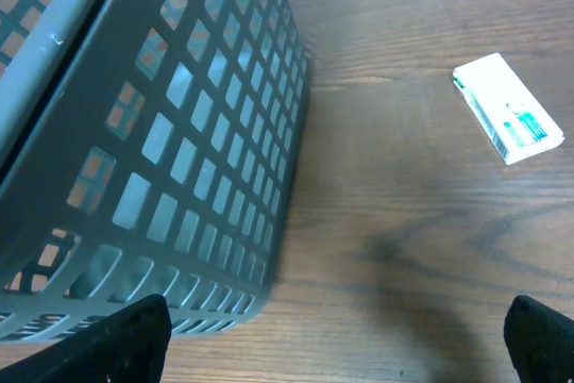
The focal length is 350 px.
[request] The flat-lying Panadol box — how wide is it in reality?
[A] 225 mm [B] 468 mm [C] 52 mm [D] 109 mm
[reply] [C]
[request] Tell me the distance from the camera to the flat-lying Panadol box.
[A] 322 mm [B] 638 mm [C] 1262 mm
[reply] [A]
